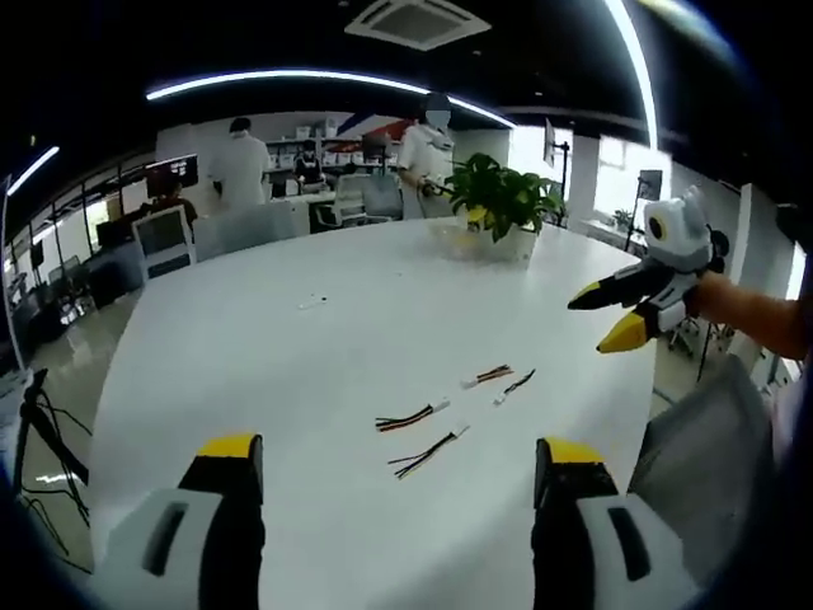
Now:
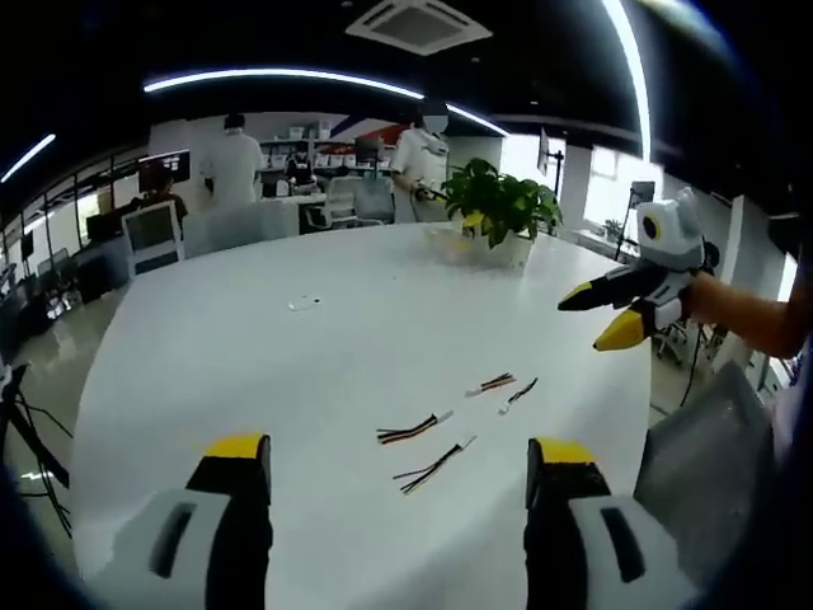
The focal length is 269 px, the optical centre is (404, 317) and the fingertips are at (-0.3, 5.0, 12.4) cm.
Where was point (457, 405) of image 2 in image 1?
[454, 396]
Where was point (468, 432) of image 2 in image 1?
[462, 421]
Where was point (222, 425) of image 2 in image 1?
[230, 420]
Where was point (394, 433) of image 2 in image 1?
[391, 422]
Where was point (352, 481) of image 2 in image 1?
[350, 467]
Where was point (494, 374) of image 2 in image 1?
[492, 366]
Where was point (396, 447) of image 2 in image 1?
[392, 435]
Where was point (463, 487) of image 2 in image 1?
[455, 474]
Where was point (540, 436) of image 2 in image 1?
[548, 436]
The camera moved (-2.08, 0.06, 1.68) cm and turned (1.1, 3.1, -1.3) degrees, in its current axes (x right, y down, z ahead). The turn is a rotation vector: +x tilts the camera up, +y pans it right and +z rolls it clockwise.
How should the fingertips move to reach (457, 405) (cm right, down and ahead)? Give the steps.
In image 1: (454, 396)
Lens distortion: small
With the camera's turn undone = (454, 396) rotated by (-1.1, -3.1, 1.3) degrees = (437, 402)
Shift in x = 437 − 457 = -20 px
Pixels from centre = 437 − 404 = 33 px
Depth = (focal length × move right − pixels from centre × move ahead) ÷ shift = (269 × (-2.08) − 33 × 1.68) ÷ (-20) = (-559.52 − 55.44) ÷ (-20) = -614.96 ÷ (-20) = 30.7 cm
Right of the camera ≈ 6.5 cm
Down from the camera ≈ 10.7 cm
Offset = (right, down, depth) − fingertips = (6.5, 10.7, 30.7) − (-0.3, 5.0, 12.4) = (6.8, 5.7, 18.3) cm
Would closing now pinch that exact spot? no
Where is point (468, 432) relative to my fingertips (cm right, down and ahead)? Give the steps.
In image 1: (462, 421)
Lens distortion: small
With the camera's turn undone = (462, 421) rotated by (-1.1, -3.1, 1.3) degrees = (445, 427)
Shift in x = 445 − 468 = -23 px
Pixels from centre = 445 − 404 = 41 px
Depth = (focal length × move right − pixels from centre × move ahead) ÷ shift = (269 × (-2.08) − 41 × 1.68) ÷ (-23) = (-559.52 − 68.88) ÷ (-23) = -628.4 ÷ (-23) = 27.3 cm
Right of the camera ≈ 7.1 cm
Down from the camera ≈ 12.8 cm
Offset = (right, down, depth) − fingertips = (7.1, 12.8, 27.3) − (-0.3, 5.0, 12.4) = (7.4, 7.8, 14.9) cm
Would closing now pinch that exact spot? no
